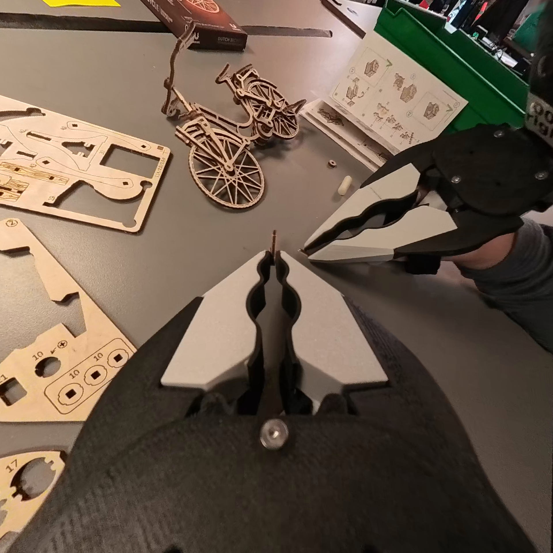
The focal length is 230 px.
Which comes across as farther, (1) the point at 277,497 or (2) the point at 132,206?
(2) the point at 132,206

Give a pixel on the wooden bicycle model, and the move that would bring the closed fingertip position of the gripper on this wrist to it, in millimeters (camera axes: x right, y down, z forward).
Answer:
[227,140], offset (-43, -104, 51)

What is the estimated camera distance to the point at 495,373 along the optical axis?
21.4 cm

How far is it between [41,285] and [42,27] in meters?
0.271

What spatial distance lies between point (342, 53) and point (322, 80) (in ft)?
0.530

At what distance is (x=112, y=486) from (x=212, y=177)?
18.8 cm

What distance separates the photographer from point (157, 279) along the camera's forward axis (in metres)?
0.150

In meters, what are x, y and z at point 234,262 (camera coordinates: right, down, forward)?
(-0.031, -0.010, 0.174)

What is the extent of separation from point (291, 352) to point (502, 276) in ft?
0.786

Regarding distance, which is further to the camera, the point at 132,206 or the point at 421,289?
the point at 421,289

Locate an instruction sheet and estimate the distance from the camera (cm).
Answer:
[398, 98], 32.4 cm

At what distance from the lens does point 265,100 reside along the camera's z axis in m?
0.238

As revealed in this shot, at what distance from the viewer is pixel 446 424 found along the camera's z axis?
0.056 metres

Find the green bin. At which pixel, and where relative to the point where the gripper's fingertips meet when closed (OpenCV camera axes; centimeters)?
(448, 60), offset (22.1, -26.3, 14.6)

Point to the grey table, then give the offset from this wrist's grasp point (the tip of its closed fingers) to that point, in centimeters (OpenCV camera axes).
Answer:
(209,269), offset (-4.8, 1.0, 1.3)

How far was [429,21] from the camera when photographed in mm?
401

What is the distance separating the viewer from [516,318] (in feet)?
0.832

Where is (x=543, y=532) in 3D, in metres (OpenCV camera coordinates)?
(0.185, 0.177, 0.161)

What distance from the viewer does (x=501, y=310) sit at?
0.844ft

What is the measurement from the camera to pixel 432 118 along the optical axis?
1.047 ft

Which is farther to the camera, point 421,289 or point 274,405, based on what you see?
point 421,289
